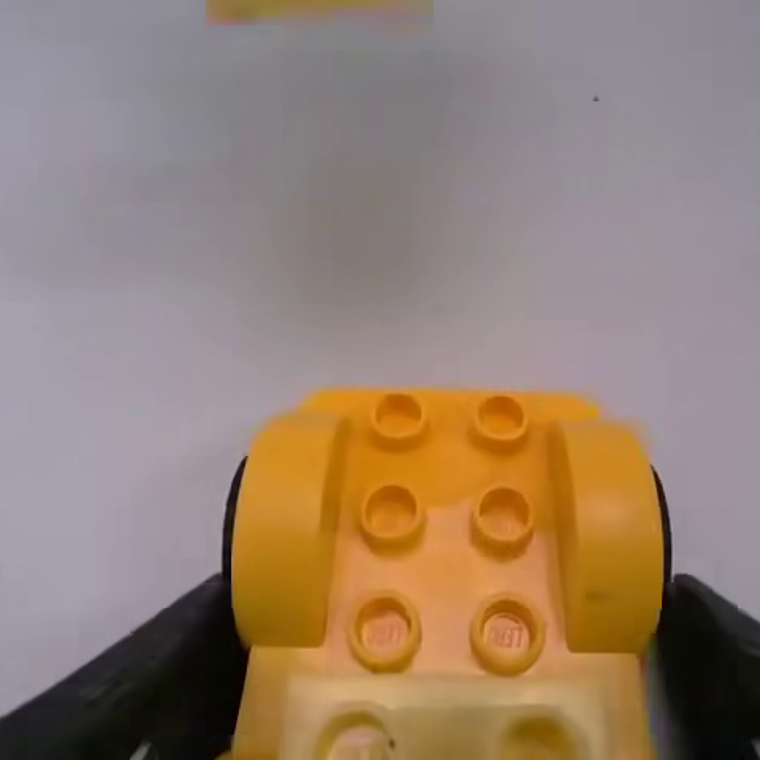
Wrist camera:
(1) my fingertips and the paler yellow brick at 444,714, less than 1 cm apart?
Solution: no
